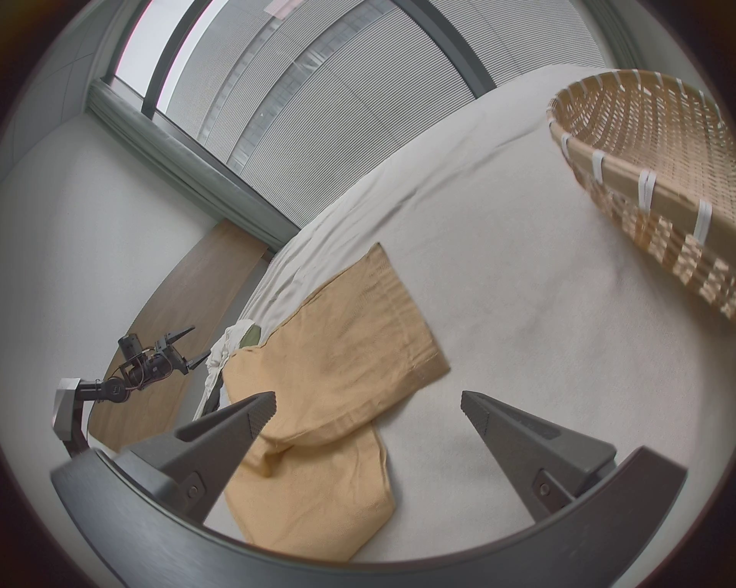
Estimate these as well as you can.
Query: distance camera pixel (492, 195)
(Unit: cm)
Result: 19.8
Query: distance camera pixel (521, 246)
(Unit: cm)
Result: 14.1
Query: distance camera pixel (260, 277)
(Unit: cm)
Result: 123.9
Query: distance camera pixel (225, 276)
(Unit: cm)
Result: 105.2
Query: distance camera pixel (331, 159)
(Unit: cm)
Result: 102.0
Query: distance camera pixel (322, 221)
(Unit: cm)
Result: 88.2
Query: What's the camera depth reading for pixel (432, 249)? (Unit: cm)
Result: 22.6
Query: Straight-line distance, pixel (521, 246) to pixel (260, 277)? (Unit: cm)
Result: 139.4
